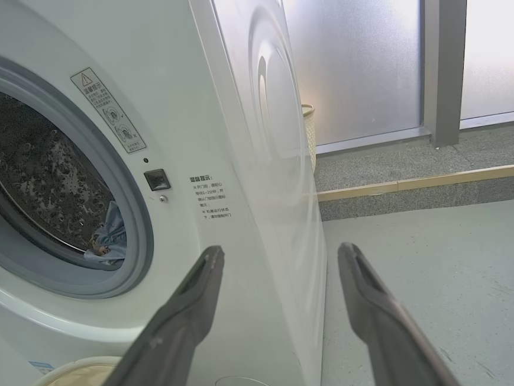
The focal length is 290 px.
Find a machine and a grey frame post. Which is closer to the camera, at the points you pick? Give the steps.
Machine: at (107, 150), depth ≈ 29.8 cm
Grey frame post: at (440, 18), depth ≈ 86.3 cm
Comparison: 29.8 < 86.3
Closer: machine
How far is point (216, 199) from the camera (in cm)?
28.8
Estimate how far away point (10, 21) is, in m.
0.244
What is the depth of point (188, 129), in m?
0.255
